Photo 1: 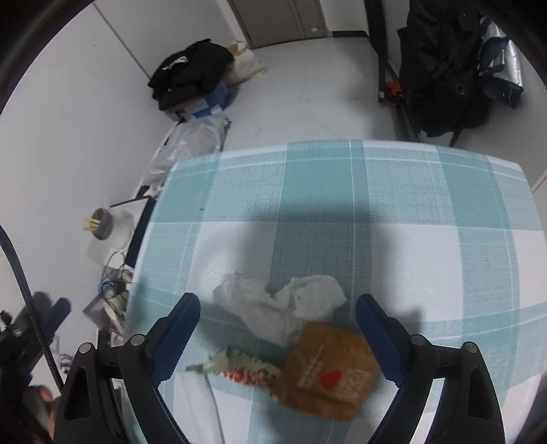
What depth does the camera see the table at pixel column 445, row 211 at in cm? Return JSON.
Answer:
{"value_cm": 13}
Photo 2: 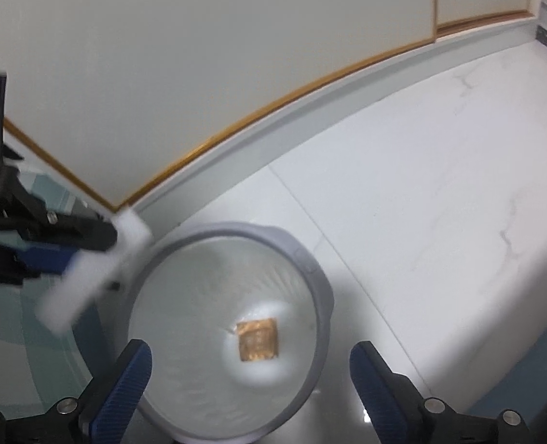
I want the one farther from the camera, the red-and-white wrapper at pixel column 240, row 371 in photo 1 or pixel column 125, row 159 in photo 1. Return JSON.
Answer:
{"value": "pixel column 125, row 159 in photo 1"}
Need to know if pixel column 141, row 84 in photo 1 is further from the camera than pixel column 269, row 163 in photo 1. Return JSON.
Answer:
{"value": true}
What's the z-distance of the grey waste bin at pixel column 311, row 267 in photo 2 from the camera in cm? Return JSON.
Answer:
{"value_cm": 24}
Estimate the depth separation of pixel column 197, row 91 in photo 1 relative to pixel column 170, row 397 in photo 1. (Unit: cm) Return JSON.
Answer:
{"value_cm": 65}
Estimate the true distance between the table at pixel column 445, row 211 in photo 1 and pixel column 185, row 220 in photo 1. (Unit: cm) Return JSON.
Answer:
{"value_cm": 23}
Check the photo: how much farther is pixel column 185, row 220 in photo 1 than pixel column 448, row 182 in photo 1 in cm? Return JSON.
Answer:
{"value_cm": 6}
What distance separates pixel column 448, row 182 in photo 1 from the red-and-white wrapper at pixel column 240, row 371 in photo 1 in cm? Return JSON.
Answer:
{"value_cm": 22}
